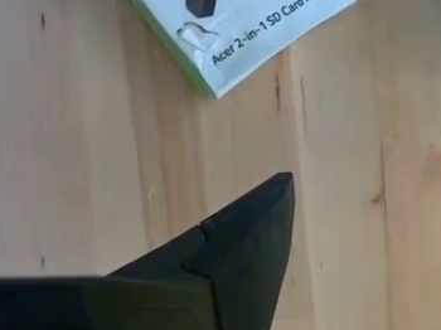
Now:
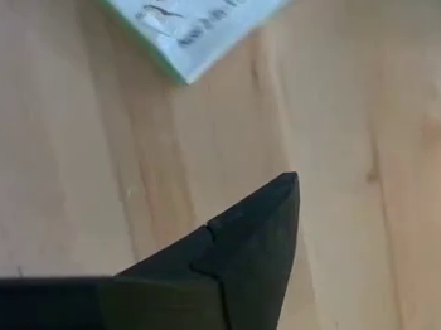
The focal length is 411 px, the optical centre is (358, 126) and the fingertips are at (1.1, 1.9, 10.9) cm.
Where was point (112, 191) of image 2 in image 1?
[135, 191]
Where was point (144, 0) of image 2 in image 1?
[186, 17]
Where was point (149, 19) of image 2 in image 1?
[188, 35]
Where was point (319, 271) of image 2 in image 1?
[319, 285]
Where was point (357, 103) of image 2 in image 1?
[370, 128]
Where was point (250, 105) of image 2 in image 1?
[271, 121]
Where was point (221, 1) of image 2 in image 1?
[255, 24]
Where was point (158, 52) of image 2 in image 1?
[192, 66]
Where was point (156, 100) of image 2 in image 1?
[186, 110]
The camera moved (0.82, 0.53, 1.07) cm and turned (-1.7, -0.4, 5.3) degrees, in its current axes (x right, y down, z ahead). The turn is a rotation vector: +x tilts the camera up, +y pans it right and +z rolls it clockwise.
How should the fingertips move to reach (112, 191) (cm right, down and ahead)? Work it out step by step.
Match in image 1: (135, 191)
Lens distortion: small
Without the rotation = (135, 191) rotated by (1.7, 0.4, -5.3) degrees = (146, 198)
Disparity in x = 146 - 112 = 34 px
Pixels from centre = 146 - 358 = -212 px
Depth = (focal length × move right - pixels from centre × move ahead) / disparity = (411 × 0.82 - (-212) × 1.07) / 34 = (337.02 - (-226.84)) / 34 = 563.86 / 34 = 16.6 cm
Right of the camera = (x - centre x) × depth / focal length = (112 - 358) × 16.6 / 411 = -9.9 cm
Down from the camera = (y - centre y) × depth / focal length = (191 - 126) × 16.6 / 411 = 2.6 cm
From the fingertips = (right, down, depth) - fingertips = (-9.9, 2.6, 16.6) - (1.1, 1.9, 10.9) = (-11.0, 0.7, 5.7) cm
Between the fingers? no
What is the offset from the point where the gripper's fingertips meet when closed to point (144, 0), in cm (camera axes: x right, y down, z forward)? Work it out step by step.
Match in image 1: (186, 17)
Lens distortion: small
Without the rotation = (186, 17) rotated by (1.7, 0.4, -5.3) degrees = (178, 21)
Disparity in x = 178 - 144 = 34 px
Pixels from centre = 178 - 358 = -180 px
Depth = (focal length × move right - pixels from centre × move ahead) / disparity = (411 × 0.82 - (-180) × 1.07) / 34 = (337.02 - (-192.6)) / 34 = 529.62 / 34 = 15.6 cm
Right of the camera = (x - centre x) × depth / focal length = (144 - 358) × 15.6 / 411 = -8.1 cm
Down from the camera = (y - centre y) × depth / focal length = (0 - 126) × 15.6 / 411 = -4.8 cm
From the fingertips = (right, down, depth) - fingertips = (-8.1, -4.8, 15.6) - (1.1, 1.9, 10.9) = (-9.2, -6.7, 4.7) cm
Between the fingers? no
